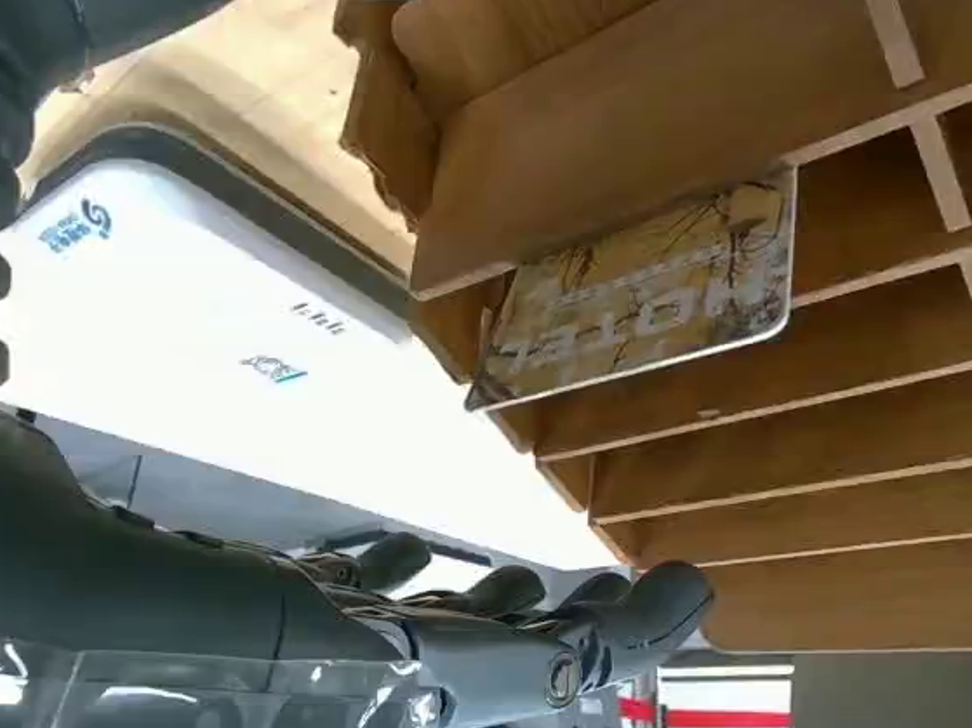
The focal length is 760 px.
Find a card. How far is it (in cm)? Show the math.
Pixel: (651, 296)
Endpoints: (478, 358), (791, 247)
Span in pixels = √((791 − 478)² + (358 − 247)²) = 332 px
Actual span ≈ 5.4 cm
Depth = focal length × actual span / span in pixels = 760 × 5.4 / 332 = 12.4 cm
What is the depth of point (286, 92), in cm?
21.7
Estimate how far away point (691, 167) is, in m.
0.13
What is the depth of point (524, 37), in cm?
16.3
